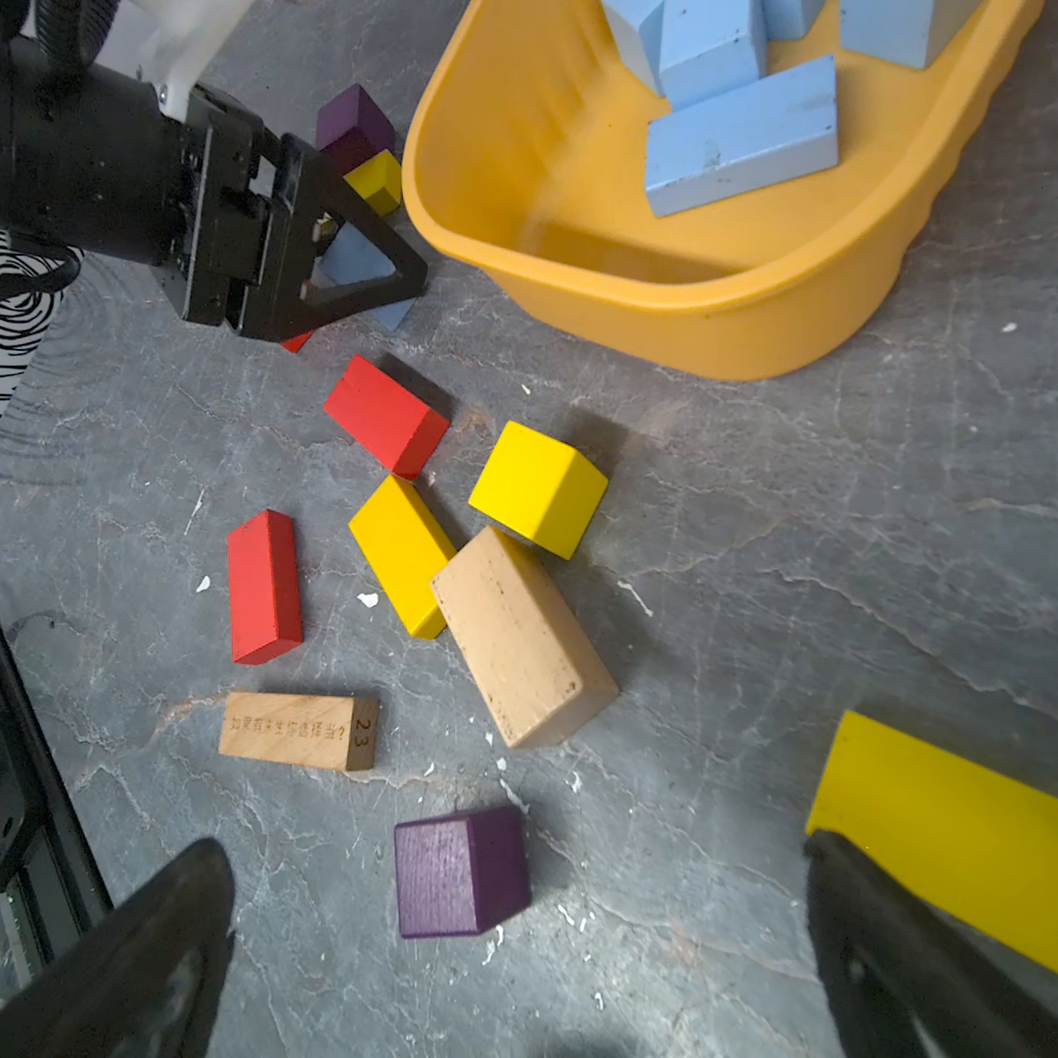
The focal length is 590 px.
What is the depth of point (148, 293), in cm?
42.8
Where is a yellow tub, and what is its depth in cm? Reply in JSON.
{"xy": [731, 288], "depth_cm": 13.2}
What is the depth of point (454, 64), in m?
0.208
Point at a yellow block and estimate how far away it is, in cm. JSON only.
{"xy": [1054, 879], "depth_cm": 12.0}
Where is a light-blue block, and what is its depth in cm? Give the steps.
Pixel: (755, 137)
Endpoints: (730, 92), (759, 187)
Size in pixels = sqrt((759 - 730)^2 + (187 - 92)^2) = 99 px
Physical size ≈ 3.2 cm
Depth = focal length * physical size / size in pixels = 590 * 3.2 / 99 = 19.1 cm
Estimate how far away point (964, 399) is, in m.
0.161
